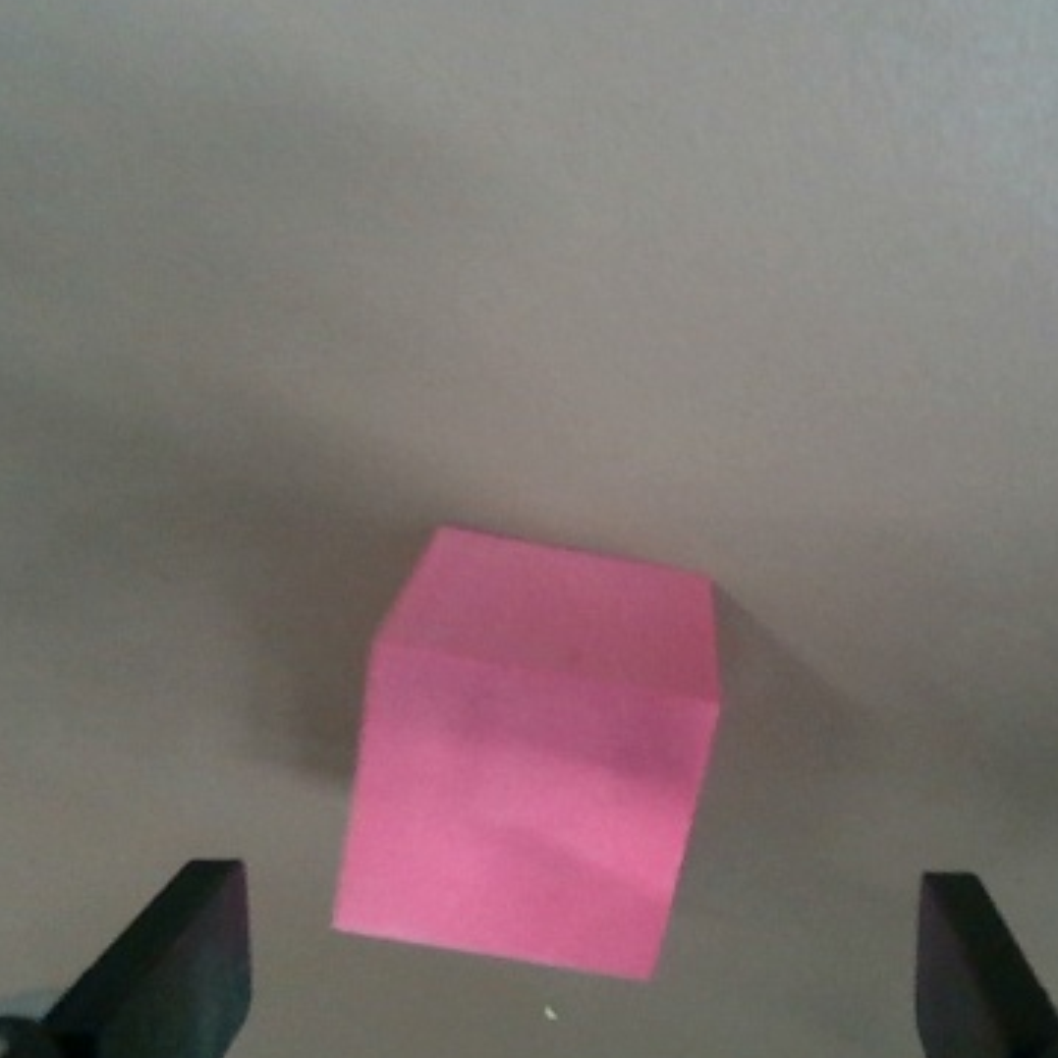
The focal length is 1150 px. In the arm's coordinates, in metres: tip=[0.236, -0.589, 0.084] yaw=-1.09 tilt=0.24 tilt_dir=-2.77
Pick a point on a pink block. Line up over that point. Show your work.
Pink block: pixel (534, 755)
Spot straight below the gripper: (600, 807)
Error right in the image ~ -0.011 m
Error up in the image ~ 0.010 m
Image right, in the arm's axes = (cos(yaw), sin(yaw)) = (cos(-1.09), sin(-1.09)) = (0.462, -0.887)
Image up, in the arm's axes = (-sin(yaw), cos(yaw)) = (0.887, 0.462)
Move = error right * image right + error up * image up = -0.011 * (0.462, -0.887) + 0.010 * (0.887, 0.462) = (0.004, 0.014) m
New position = tip + move = (0.236, -0.589) + (0.004, 0.014) = (0.240, -0.575) m
Length of the move = sqrt(0.004**2 + 0.014**2) = 0.015 m
Lined up before moving (within 0.02 m)? 0.015 < 0.02, so yes
